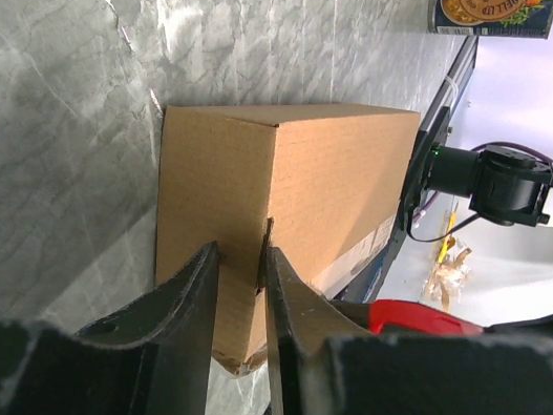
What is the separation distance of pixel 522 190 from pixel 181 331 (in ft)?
1.68

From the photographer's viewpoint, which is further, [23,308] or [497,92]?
[497,92]

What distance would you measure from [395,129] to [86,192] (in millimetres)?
174

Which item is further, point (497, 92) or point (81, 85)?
point (497, 92)

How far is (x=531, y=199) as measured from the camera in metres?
0.49

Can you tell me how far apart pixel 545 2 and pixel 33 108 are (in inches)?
17.05

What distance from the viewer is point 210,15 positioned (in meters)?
0.16

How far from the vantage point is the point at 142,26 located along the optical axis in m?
0.14

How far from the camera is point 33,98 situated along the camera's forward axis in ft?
0.37

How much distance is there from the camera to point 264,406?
0.33m

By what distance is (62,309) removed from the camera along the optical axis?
139mm

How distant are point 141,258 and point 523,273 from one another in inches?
48.13

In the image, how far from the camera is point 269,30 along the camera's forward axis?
201 mm

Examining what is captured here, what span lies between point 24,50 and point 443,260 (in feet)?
3.53

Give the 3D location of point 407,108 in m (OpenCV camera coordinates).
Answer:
(0.144, -0.108, 0.457)

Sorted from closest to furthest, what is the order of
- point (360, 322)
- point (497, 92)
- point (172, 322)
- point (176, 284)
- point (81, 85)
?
point (172, 322)
point (176, 284)
point (81, 85)
point (360, 322)
point (497, 92)

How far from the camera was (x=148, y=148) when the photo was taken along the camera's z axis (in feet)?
0.51

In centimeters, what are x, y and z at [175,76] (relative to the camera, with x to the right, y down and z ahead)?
(-3.9, -5.1, 15.6)

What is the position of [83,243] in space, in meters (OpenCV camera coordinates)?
(-0.068, 0.012, 0.140)

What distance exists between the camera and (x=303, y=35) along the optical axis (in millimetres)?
229

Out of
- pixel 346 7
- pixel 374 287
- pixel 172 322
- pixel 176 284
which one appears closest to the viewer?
pixel 172 322

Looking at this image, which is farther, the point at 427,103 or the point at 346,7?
the point at 427,103
